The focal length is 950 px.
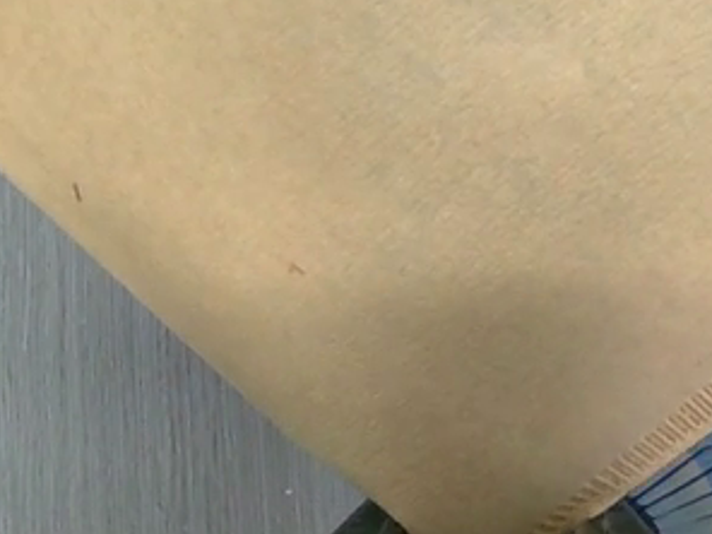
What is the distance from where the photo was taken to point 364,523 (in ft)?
0.392

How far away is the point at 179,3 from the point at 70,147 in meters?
0.021

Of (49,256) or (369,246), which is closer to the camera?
(369,246)

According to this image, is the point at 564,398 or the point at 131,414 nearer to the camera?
the point at 564,398

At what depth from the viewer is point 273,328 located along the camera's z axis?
0.377 feet

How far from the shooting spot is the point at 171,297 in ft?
0.390

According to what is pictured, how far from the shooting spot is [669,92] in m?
0.094

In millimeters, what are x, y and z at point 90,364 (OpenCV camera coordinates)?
(-118, 45, 445)

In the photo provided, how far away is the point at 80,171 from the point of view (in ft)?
0.375

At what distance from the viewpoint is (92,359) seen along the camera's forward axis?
0.446m

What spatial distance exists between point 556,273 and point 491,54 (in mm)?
24

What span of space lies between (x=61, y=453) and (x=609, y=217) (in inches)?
14.87

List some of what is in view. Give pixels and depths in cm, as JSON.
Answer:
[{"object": "coffee filter", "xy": [513, 174], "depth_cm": 10.1}]

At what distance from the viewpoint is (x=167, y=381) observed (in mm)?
451

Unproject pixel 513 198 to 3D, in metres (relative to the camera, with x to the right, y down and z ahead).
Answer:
(0.017, -0.007, 0.102)

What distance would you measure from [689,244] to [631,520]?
40 millimetres

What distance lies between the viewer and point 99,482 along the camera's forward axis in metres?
0.433
